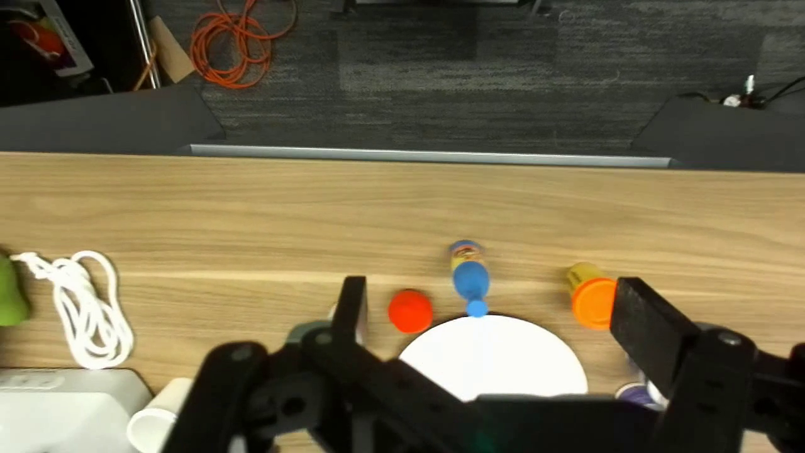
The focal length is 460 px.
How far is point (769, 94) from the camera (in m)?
1.31
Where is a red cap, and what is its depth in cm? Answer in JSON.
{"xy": [409, 306], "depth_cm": 44.9}
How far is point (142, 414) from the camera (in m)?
0.48
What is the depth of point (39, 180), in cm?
46.3
